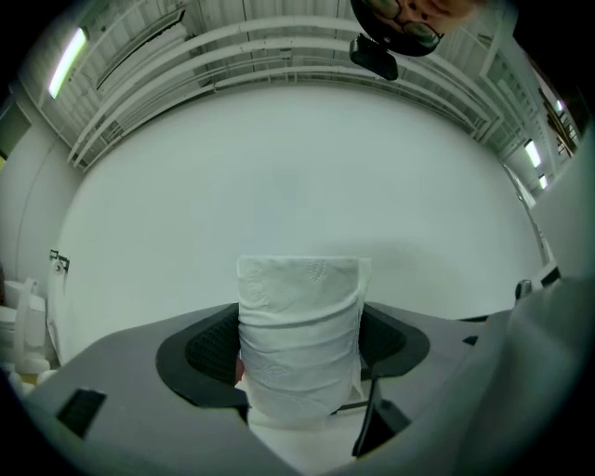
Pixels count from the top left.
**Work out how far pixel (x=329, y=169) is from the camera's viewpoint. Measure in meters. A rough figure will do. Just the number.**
0.37

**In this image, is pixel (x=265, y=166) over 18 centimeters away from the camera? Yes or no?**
yes

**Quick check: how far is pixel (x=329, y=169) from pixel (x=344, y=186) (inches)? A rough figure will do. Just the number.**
3

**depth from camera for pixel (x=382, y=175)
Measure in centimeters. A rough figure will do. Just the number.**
36

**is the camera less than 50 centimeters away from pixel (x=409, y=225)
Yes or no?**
yes

